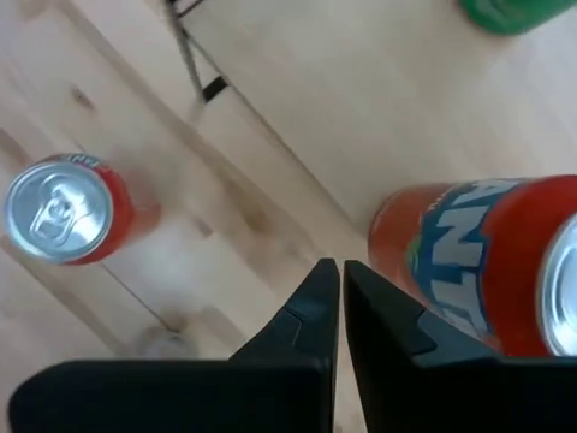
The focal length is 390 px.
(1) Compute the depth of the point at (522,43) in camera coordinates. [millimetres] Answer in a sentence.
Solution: The depth of the point at (522,43) is 226 mm.
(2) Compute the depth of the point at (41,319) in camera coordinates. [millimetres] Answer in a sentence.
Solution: The depth of the point at (41,319) is 337 mm.
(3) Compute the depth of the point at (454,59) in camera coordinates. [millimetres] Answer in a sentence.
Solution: The depth of the point at (454,59) is 221 mm.
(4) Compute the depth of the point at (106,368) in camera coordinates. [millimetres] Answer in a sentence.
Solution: The depth of the point at (106,368) is 37 mm.
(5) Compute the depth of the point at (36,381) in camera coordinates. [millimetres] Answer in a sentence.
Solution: The depth of the point at (36,381) is 36 mm.
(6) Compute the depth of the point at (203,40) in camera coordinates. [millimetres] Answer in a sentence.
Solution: The depth of the point at (203,40) is 203 mm.
